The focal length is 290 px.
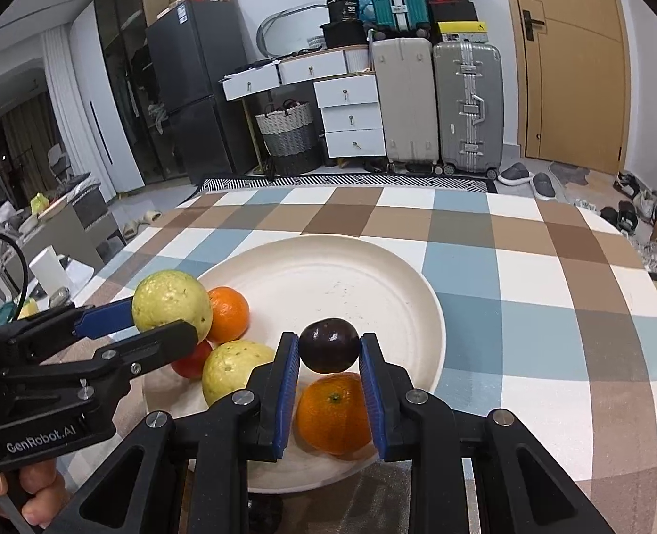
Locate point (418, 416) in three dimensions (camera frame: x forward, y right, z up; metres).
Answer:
(0.071, 0.025, -0.042)

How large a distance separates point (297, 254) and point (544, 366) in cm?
21.1

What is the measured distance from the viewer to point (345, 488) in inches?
4.44

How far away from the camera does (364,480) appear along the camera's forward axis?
0.115m

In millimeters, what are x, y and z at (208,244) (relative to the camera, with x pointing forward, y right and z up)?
(334, -147, 29)

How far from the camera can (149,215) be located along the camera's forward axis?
6.344 feet

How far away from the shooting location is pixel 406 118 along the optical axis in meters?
1.463

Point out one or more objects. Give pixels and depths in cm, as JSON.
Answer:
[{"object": "dark plum", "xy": [330, 345], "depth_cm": 11.3}, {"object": "cream plate", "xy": [414, 277], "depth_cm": 18.8}]

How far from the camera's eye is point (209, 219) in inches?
15.56

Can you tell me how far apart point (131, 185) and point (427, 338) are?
3.939 metres

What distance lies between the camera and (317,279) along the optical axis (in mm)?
237

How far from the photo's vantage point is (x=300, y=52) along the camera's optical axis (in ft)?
4.907

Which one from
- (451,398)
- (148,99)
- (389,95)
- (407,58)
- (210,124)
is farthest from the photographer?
(148,99)

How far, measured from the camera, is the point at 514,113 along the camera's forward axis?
1.624 m

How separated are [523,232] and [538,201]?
89mm

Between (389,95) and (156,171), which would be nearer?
(389,95)

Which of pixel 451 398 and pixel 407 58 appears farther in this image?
pixel 407 58

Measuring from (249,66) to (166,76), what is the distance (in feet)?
2.742
